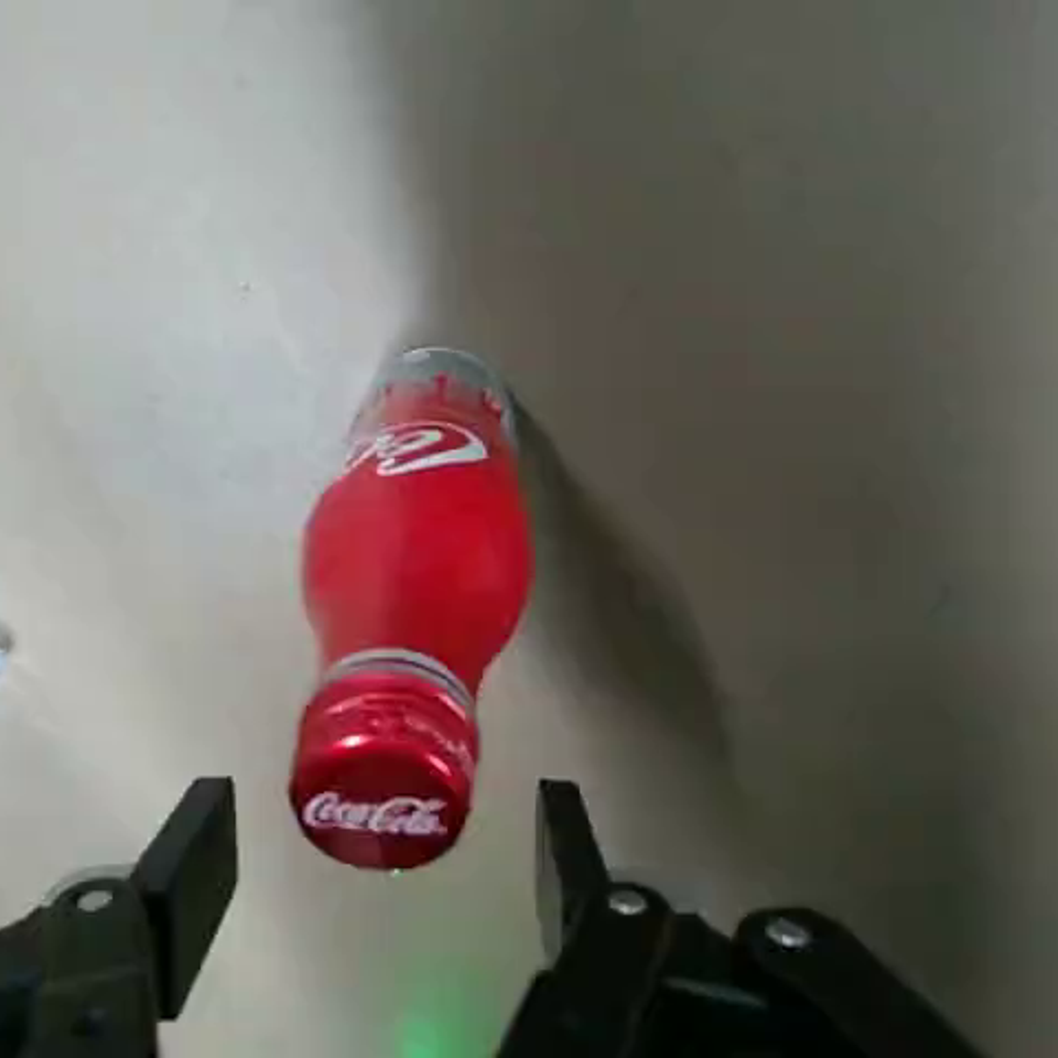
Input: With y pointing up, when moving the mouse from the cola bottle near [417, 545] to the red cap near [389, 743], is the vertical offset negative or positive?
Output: negative
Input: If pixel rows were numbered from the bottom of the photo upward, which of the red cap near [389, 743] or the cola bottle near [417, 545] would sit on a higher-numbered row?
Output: the cola bottle
